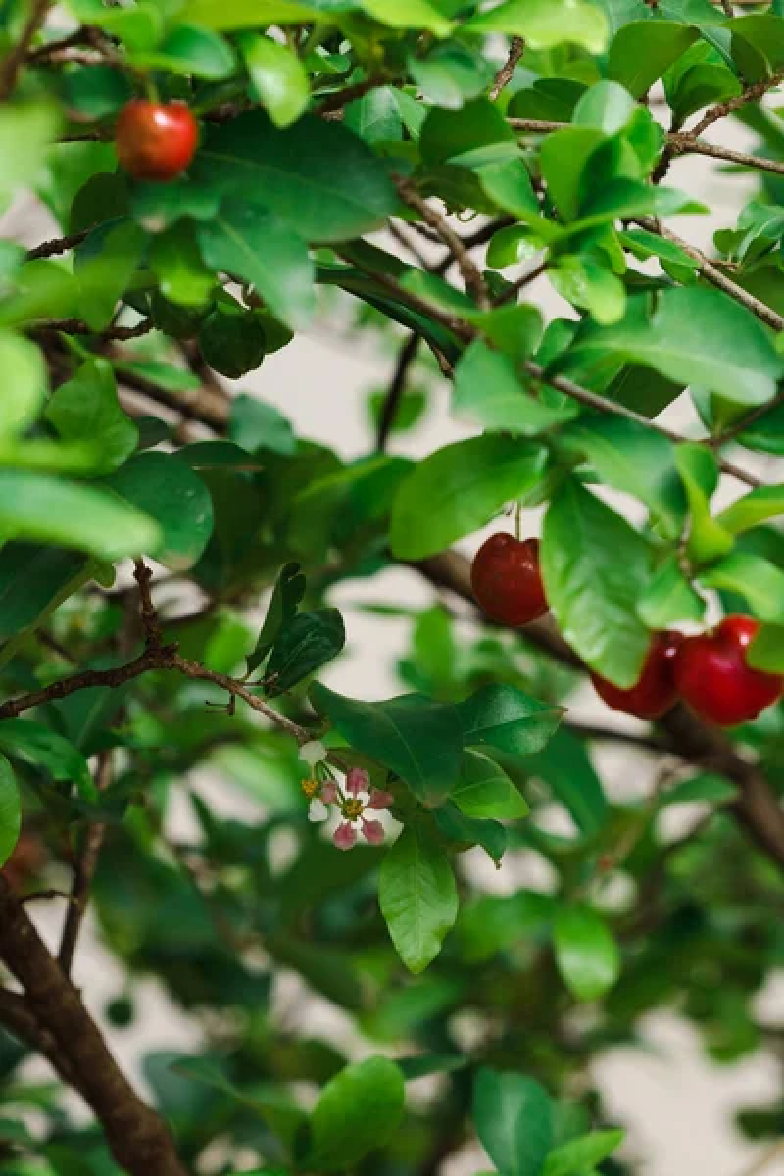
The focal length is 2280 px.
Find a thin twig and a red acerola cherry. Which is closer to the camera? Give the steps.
Thin twig: at (447, 240), depth: about 46.2 cm
Red acerola cherry: at (508, 581), depth: about 52.3 cm
Comparison: 46.2 < 52.3
Closer to the camera: thin twig
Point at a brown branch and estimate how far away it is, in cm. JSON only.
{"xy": [85, 873], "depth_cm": 64.2}
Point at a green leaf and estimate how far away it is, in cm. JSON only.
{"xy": [596, 583], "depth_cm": 44.9}
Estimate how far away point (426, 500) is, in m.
0.453
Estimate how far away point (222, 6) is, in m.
0.433
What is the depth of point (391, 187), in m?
0.457
